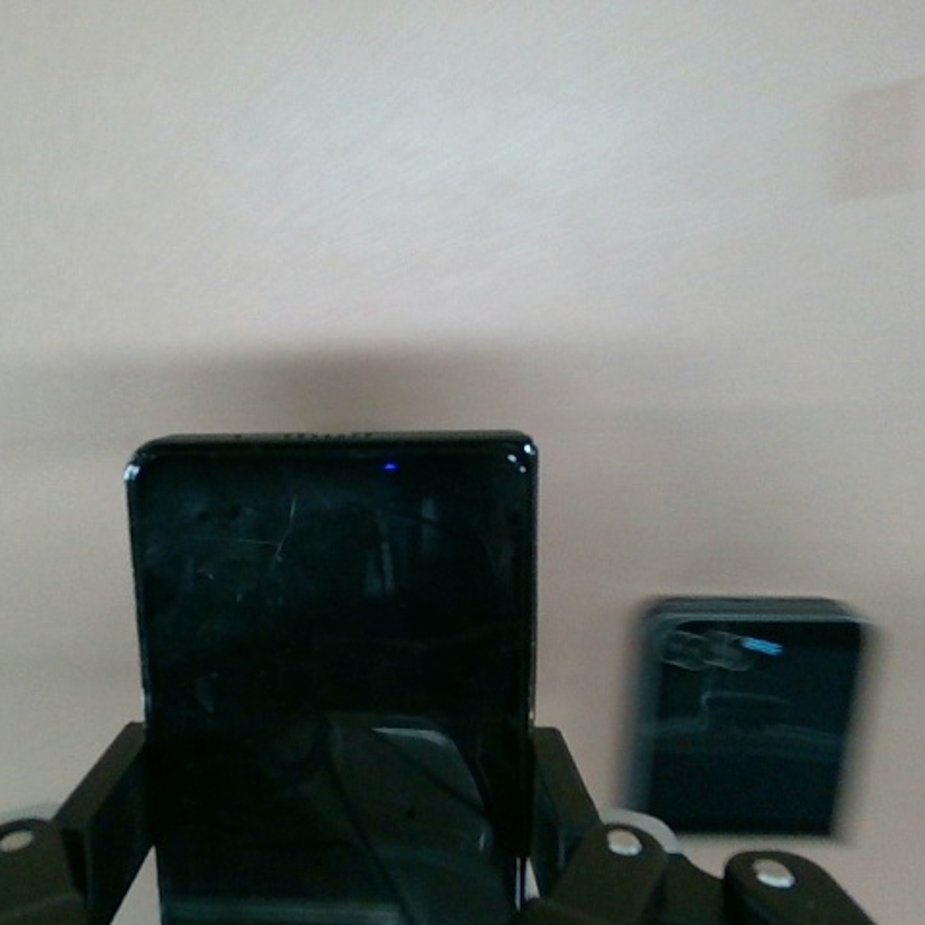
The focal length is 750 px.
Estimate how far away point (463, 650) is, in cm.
13.2
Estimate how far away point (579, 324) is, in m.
0.219
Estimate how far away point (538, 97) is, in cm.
20.3
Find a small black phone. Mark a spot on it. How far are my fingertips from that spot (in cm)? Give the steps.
Where the fingertips would meet: at (342, 753), depth ≈ 16.4 cm
Small black phone: at (744, 679), depth ≈ 23.5 cm
Ahead = object depth - fingertip depth = 23.5 - 16.4 = 7.1 cm
Right of the fingertips ≈ 12.3 cm
Down from the fingertips ≈ 0.4 cm
Straight-line distance = √(ahead² + right² + down²) = √(7.1² + 12.3² + 0.4²) = 14.2 cm
